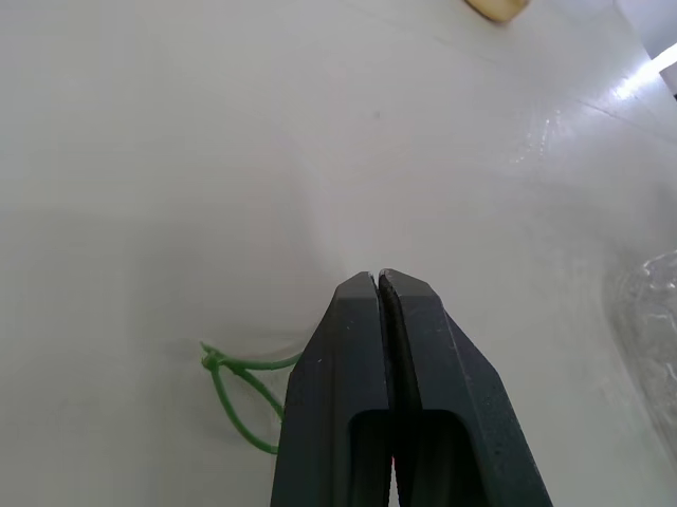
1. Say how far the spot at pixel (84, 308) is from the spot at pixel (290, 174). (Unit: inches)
~2.9 in
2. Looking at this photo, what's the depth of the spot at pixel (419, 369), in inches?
~2.4 in
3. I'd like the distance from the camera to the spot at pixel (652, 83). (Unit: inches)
~22.7 in
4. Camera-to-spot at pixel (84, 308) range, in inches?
~3.6 in
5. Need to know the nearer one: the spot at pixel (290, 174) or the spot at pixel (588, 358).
The spot at pixel (290, 174)
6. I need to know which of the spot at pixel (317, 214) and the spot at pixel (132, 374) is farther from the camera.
The spot at pixel (317, 214)
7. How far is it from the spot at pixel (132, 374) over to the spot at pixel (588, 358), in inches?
~7.9 in
